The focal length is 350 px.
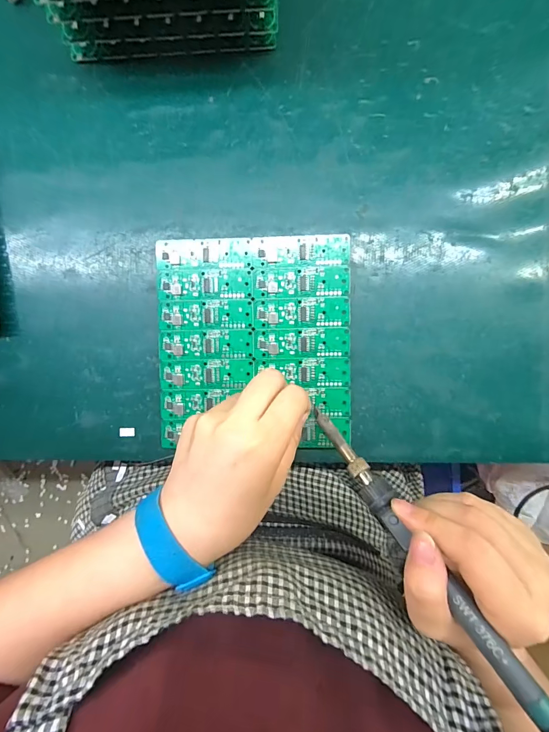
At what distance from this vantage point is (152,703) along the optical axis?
0.476 feet

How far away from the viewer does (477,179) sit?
0.848 ft

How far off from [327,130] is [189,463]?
0.252 metres

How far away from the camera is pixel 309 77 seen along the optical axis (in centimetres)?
25.5

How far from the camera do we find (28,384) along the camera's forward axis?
0.260 meters

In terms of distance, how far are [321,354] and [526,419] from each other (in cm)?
15.8

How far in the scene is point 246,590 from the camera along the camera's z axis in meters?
0.177

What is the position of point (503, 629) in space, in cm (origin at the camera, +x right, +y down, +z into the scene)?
(10.7, 12.4, 16.6)

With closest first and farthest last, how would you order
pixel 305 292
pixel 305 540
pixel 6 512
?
pixel 305 292
pixel 305 540
pixel 6 512

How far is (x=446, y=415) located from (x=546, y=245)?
141mm

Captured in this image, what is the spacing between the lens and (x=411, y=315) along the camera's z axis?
26.4 centimetres

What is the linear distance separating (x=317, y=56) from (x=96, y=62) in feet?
0.536

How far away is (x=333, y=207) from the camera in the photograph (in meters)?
0.260

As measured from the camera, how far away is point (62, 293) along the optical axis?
0.854 ft

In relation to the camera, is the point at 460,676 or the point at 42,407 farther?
the point at 42,407

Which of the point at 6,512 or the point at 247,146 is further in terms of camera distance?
the point at 6,512

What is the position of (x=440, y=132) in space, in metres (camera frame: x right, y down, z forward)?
(0.119, -0.168, 0.257)

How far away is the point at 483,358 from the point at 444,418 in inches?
2.09

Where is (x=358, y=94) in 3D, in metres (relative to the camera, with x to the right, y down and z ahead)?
(0.060, -0.197, 0.257)

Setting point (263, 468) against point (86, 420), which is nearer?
point (263, 468)

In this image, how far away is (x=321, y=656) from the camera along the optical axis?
176mm

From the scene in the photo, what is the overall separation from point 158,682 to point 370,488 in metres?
0.141

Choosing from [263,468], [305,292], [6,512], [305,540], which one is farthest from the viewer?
[6,512]
